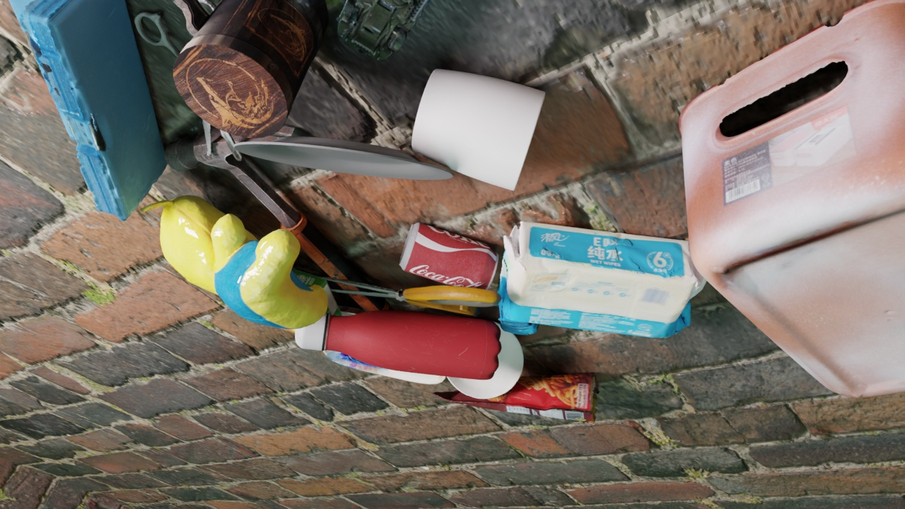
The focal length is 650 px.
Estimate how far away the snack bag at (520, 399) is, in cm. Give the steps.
Edge pixels: (435, 394), (596, 394)
Physical size parallel to the image plane ≈ 22.1 cm
Size in pixels = 596 - 435 = 161 px
Depth = focal length * physical size / size in pixels = 650 * 22.1 / 161 = 89.2 cm
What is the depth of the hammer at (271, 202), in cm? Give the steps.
Edge pixels: (170, 144), (389, 305)
Physical size parallel to the image plane ≈ 29.9 cm
Size in pixels = sqrt((389 - 170)^2 + (305 - 144)^2) = 272 px
Depth = focal length * physical size / size in pixels = 650 * 29.9 / 272 = 71.5 cm
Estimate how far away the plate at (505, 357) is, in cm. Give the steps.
Edge pixels: (460, 392), (516, 336)
Physical size parallel to the image plane ≈ 10.2 cm
Size in pixels = sqrt((516 - 460)^2 + (392 - 336)^2) = 79 px
Depth = focal length * physical size / size in pixels = 650 * 10.2 / 79 = 83.9 cm
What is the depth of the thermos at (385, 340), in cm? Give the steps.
Edge pixels: (297, 330), (501, 351)
Physical size parallel to the image plane ≈ 24.3 cm
Size in pixels = sqrt((501 - 297)^2 + (351 - 330)^2) = 205 px
Depth = focal length * physical size / size in pixels = 650 * 24.3 / 205 = 77.0 cm
